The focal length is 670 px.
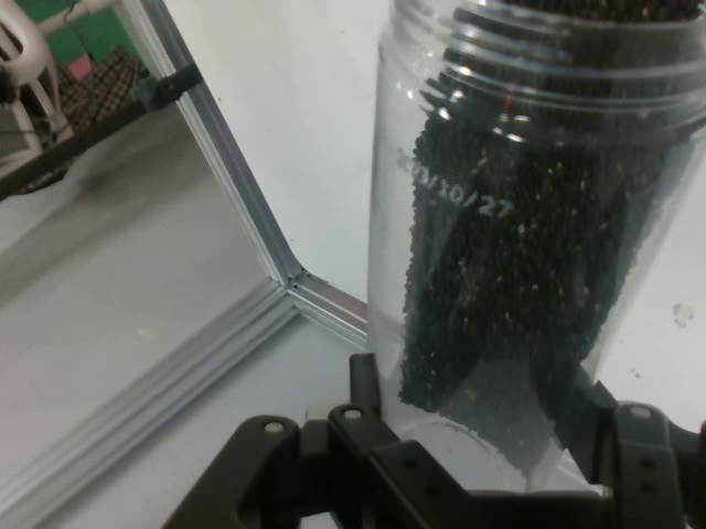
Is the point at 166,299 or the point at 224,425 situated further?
the point at 166,299

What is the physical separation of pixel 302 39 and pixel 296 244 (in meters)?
0.337

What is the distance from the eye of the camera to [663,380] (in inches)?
17.68

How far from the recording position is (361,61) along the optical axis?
48.2 centimetres

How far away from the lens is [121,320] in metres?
1.294

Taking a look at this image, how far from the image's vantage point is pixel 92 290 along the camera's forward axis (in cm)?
142.1

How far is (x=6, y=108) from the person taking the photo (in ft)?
4.958

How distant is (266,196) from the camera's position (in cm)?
79.6

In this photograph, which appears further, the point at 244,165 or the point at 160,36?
the point at 244,165

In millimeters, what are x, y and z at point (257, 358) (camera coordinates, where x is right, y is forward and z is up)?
(-152, 1063, -151)

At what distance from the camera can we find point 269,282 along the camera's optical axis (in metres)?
1.117

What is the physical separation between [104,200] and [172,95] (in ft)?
3.511

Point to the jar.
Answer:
(530,254)

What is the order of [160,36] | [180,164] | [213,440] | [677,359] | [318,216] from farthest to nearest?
[180,164] > [213,440] > [160,36] > [318,216] > [677,359]

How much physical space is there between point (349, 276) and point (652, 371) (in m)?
0.372

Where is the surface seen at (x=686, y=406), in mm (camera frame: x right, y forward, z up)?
(221, 447, -94)

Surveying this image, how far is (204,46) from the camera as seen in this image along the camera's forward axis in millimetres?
662

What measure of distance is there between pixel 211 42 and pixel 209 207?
3.105 ft
